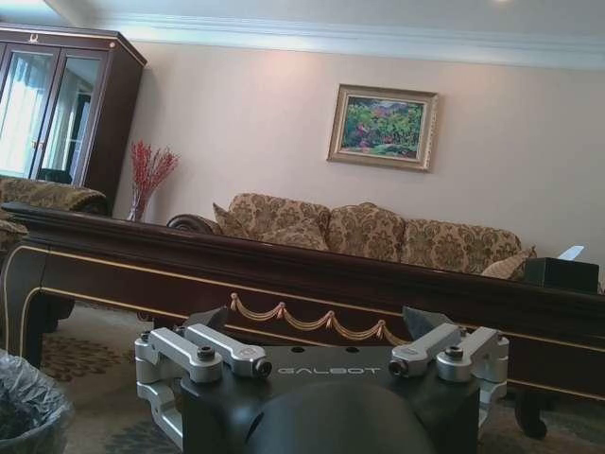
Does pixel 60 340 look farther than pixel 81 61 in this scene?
No

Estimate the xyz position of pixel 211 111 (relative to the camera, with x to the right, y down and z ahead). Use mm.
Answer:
(-751, -1030, 3223)

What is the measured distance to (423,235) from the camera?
99.33 inches

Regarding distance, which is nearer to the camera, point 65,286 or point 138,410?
point 65,286

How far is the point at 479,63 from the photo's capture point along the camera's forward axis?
292.7cm

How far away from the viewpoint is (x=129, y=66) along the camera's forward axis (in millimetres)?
3170

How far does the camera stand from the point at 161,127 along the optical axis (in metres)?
3.278

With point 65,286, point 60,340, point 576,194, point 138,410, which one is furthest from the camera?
point 576,194

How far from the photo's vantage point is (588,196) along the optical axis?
266.6 centimetres

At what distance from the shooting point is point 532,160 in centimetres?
276.3

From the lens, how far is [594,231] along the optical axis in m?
2.628

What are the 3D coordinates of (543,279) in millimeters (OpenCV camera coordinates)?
(617, 126, 922)

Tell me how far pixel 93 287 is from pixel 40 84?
2.987m

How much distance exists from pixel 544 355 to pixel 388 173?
2.307 m

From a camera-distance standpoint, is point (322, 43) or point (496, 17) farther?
point (322, 43)

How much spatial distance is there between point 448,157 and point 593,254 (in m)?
1.211

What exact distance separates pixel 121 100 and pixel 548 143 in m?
3.439

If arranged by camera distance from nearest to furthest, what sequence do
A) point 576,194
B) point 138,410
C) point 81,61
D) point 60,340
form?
point 138,410 < point 60,340 < point 576,194 < point 81,61

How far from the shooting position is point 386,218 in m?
2.621

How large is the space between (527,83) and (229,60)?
8.033 ft

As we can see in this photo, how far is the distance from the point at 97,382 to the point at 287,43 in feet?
9.714

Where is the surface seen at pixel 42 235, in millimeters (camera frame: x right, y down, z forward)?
(-649, 15, 935)

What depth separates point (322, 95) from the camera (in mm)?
3090
